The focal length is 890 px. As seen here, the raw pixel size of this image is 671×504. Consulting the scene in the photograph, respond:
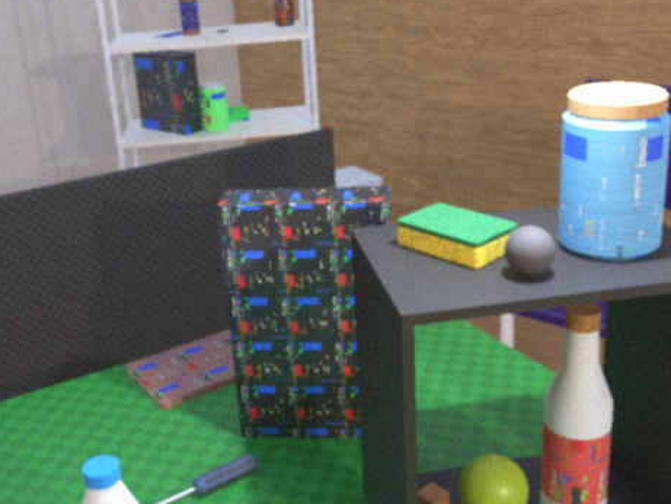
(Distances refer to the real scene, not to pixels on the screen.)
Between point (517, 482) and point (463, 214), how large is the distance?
269 millimetres

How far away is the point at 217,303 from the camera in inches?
59.71

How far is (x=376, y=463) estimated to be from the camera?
0.86 meters

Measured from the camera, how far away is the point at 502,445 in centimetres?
102.2

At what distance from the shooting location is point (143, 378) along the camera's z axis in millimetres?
1177

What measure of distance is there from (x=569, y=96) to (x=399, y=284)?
0.676 ft

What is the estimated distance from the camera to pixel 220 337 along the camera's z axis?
1.27 metres

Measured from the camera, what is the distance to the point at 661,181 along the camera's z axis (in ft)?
2.38

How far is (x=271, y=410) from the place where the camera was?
1.04m

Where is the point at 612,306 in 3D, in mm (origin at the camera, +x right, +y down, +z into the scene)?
(281, 55, 918)

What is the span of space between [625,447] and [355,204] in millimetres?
372

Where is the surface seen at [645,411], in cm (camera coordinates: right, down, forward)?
(29.9, 15.4, 87.5)

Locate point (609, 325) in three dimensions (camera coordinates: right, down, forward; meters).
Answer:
(0.281, 0.076, 0.930)

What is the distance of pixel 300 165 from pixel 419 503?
753 millimetres

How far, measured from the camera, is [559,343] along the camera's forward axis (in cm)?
266.8

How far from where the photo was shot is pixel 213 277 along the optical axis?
4.910 ft
